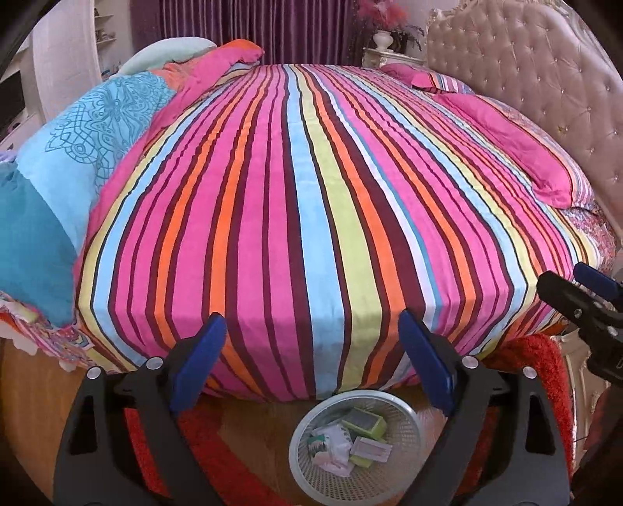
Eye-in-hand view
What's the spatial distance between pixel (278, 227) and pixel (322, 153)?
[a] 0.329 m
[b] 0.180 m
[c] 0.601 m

b

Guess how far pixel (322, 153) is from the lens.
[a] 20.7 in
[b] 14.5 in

b

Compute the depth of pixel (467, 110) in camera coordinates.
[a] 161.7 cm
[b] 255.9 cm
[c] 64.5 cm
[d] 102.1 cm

c

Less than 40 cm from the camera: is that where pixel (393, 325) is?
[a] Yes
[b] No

a

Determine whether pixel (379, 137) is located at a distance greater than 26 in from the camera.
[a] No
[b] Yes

a

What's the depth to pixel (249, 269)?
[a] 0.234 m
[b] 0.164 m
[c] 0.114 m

a

